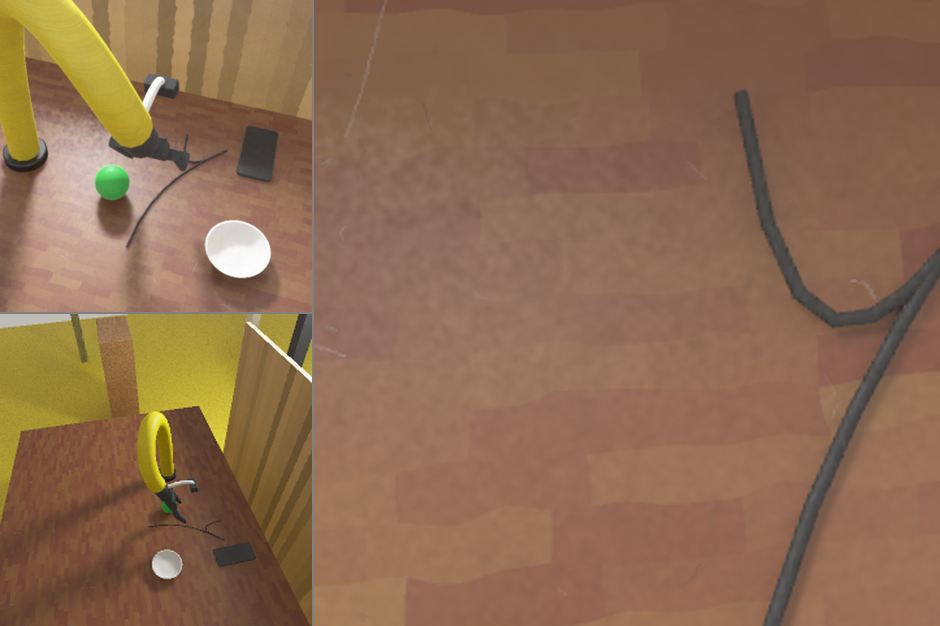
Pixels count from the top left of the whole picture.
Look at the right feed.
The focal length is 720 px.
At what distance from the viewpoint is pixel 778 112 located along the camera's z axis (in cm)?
23.4

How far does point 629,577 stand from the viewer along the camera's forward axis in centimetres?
20.1

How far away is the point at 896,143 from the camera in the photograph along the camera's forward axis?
0.229 meters

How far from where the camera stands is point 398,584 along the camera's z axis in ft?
0.673

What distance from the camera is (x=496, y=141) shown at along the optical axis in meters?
0.237

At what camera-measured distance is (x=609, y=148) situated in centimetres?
23.4

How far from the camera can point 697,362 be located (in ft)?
0.706
